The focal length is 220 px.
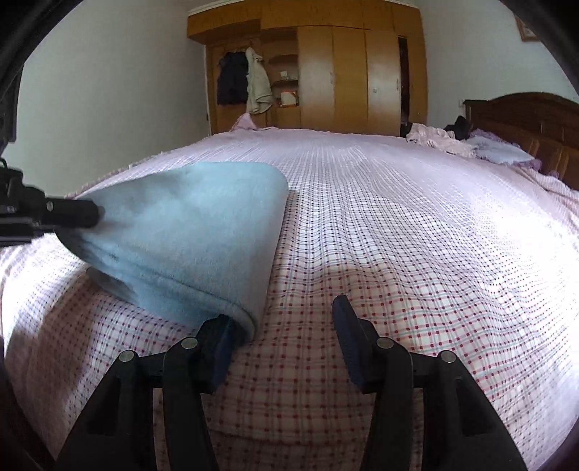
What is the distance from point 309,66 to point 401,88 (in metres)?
1.059

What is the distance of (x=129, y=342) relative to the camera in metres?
0.097

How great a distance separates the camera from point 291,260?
0.538ft

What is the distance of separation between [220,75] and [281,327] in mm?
3423

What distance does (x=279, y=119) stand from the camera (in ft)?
8.224

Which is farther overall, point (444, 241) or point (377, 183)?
point (377, 183)

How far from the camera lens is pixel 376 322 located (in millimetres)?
111

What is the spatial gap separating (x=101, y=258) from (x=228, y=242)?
0.263 ft

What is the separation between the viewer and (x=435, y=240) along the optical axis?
0.178 m

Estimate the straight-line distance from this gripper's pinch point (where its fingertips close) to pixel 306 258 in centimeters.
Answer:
4.6

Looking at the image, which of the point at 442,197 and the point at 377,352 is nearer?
the point at 377,352

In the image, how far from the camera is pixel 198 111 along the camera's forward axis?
2.533 metres

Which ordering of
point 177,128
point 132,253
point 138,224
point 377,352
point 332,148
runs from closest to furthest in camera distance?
point 377,352 < point 132,253 < point 138,224 < point 332,148 < point 177,128

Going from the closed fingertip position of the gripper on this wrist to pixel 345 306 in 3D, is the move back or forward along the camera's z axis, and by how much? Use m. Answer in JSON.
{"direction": "back", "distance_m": 0.029}

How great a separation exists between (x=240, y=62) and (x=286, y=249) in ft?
10.619

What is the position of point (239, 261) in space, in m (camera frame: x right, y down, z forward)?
(-0.026, 0.009, 0.113)

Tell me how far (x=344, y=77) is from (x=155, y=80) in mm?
2064

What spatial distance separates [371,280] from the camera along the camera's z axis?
14.1 centimetres

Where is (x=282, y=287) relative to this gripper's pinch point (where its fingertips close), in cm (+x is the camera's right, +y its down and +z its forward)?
(-0.6, -0.8, 1.1)

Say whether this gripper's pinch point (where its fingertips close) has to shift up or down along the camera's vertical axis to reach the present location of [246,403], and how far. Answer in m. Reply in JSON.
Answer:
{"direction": "down", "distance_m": 0.033}

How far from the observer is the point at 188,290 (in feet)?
0.299

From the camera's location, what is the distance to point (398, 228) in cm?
19.9

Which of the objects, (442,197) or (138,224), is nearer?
(138,224)

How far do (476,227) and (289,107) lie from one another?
2.712 metres

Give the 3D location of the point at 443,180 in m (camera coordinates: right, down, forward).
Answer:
(0.309, -0.126, 0.358)

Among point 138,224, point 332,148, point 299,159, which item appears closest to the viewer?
point 138,224

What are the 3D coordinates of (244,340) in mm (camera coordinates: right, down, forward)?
(-22, 47, 100)
